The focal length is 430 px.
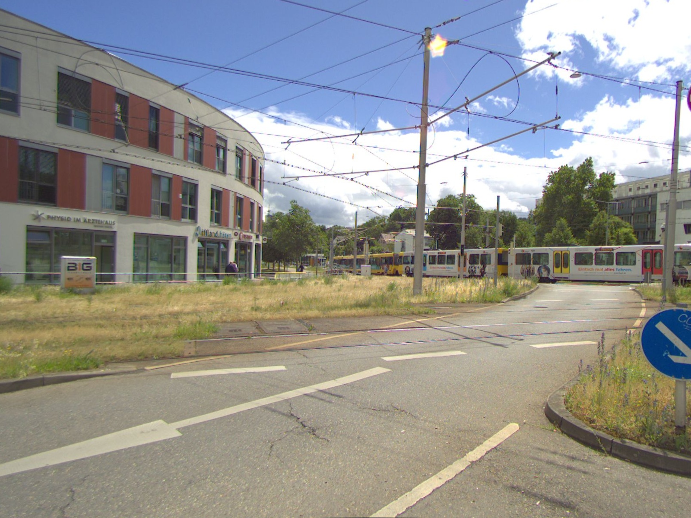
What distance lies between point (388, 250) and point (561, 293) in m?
44.5

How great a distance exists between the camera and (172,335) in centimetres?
832

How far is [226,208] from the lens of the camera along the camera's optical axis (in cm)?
3517

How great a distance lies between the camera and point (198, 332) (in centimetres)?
851

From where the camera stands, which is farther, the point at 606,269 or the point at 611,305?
the point at 606,269

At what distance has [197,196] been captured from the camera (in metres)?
31.4

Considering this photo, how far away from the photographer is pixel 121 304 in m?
12.7

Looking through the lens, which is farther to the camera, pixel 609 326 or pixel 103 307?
pixel 103 307

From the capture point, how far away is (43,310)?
38.1ft

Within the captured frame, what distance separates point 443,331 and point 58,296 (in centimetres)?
1350

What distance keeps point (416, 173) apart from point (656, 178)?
80.9 m

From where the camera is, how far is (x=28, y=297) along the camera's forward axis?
585 inches

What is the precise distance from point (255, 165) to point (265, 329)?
117ft

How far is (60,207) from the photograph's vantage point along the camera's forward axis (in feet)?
75.8

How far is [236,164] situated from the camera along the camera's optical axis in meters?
37.2

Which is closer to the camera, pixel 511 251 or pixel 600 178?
pixel 511 251

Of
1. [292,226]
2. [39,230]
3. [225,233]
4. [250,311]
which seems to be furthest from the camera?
[292,226]

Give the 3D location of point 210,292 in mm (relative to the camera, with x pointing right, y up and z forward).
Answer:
(-5078, -1210, 16575)

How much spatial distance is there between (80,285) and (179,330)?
11495 millimetres

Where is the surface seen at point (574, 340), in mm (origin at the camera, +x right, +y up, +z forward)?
(4386, -1499, 7836)

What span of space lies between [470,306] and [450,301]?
5.15 feet

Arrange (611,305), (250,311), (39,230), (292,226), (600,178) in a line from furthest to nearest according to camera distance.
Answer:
(600,178), (292,226), (39,230), (611,305), (250,311)

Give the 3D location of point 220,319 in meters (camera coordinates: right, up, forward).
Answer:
(-2.93, -1.37, 10.23)
